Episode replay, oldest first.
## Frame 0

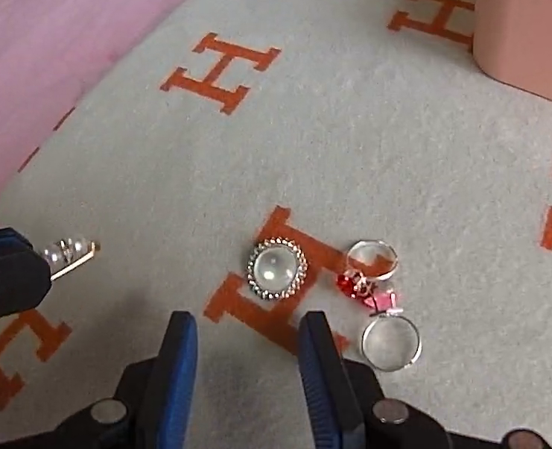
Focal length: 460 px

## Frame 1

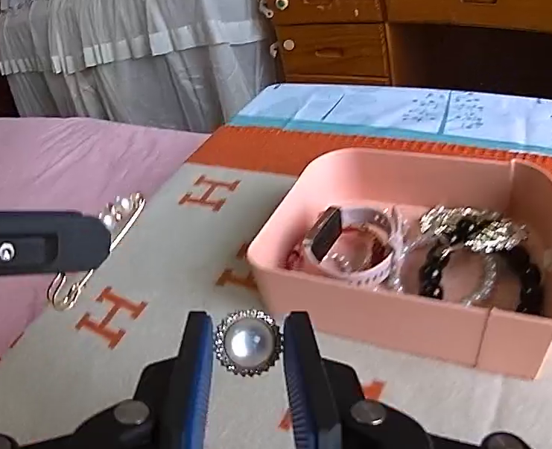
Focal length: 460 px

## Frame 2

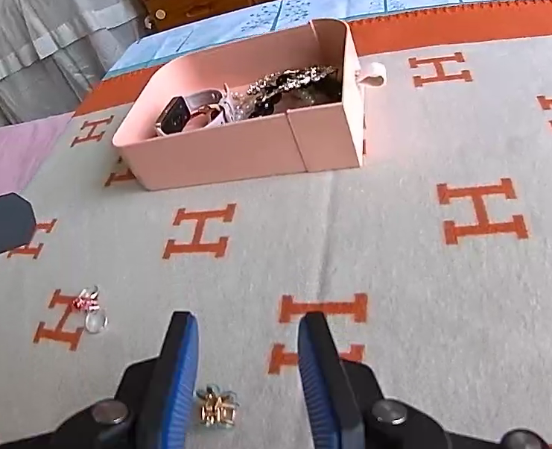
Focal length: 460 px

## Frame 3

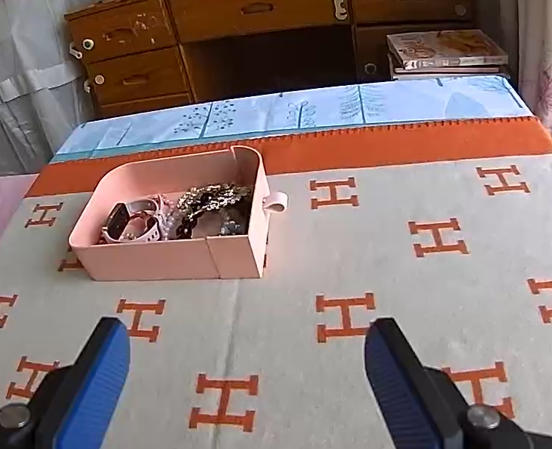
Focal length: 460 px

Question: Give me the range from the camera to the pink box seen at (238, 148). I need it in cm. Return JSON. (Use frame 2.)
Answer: {"answer_cm": 29.2}

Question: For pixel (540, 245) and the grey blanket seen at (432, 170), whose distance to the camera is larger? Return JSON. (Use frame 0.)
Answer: {"answer": "grey blanket seen at (432, 170)"}

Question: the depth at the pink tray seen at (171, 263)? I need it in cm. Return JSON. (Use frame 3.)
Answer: {"answer_cm": 38.2}

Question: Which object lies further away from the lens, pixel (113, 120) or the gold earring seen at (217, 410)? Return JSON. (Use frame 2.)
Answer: {"answer": "pixel (113, 120)"}

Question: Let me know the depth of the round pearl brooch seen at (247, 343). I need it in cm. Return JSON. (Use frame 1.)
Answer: {"answer_cm": 12.5}

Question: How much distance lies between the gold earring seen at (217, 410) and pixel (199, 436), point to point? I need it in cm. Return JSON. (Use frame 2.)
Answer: {"answer_cm": 2.1}

